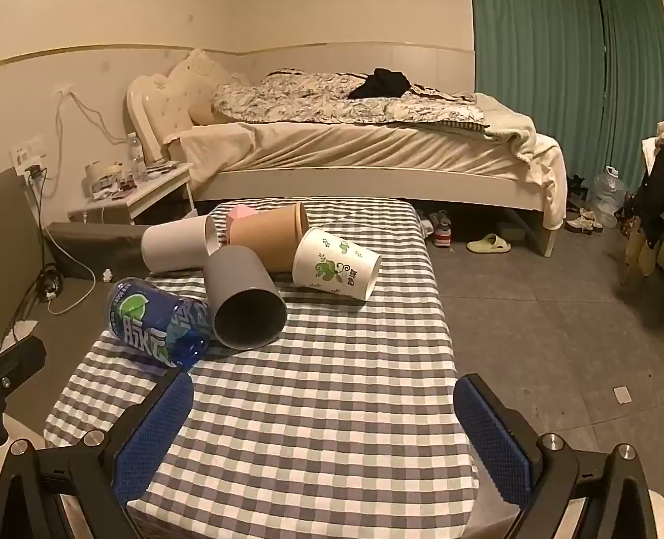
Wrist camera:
From the look of it, the spot at [235, 48] is 2.239 metres from the camera.
The estimated depth of the spot at [268, 464] from the camera is 0.192 metres.
Between the spot at [493, 91] and the spot at [317, 425], the distance is 3.066 metres.
The picture puts the spot at [493, 91] at a depth of 2.243 metres.
Comparing the spot at [317, 425] and the spot at [365, 507], the more distant object is the spot at [317, 425].
From where the picture was taken, the spot at [554, 348] is about 0.889 metres away.
